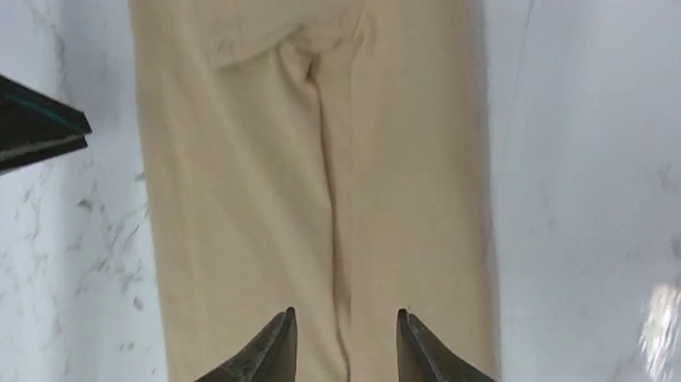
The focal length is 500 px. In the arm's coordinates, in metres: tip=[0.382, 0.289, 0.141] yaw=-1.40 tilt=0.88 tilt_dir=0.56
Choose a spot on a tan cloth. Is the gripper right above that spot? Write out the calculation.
Tan cloth: pixel (312, 133)
Spot straight below the gripper: (447, 280)
Gap right in the image ≈ -0.077 m
Gap up in the image ≈ 0.081 m
Image right, in the arm's axes = (cos(yaw), sin(yaw)) = (cos(-1.40), sin(-1.40)) = (0.170, -0.985)
Image up, in the arm's axes = (-sin(yaw), cos(yaw)) = (0.985, 0.170)
Move = gap right * image right + gap up * image up = -0.077 * (0.170, -0.985) + 0.081 * (0.985, 0.170) = (0.067, 0.090) m
New position = tip + move = (0.382, 0.289) + (0.067, 0.090) = (0.449, 0.379) m
Length of the move = sqrt(0.067^2 + 0.090^2) = 0.112 m
Lined up (within 0.02 m)? 0.112 >= 0.02, so no
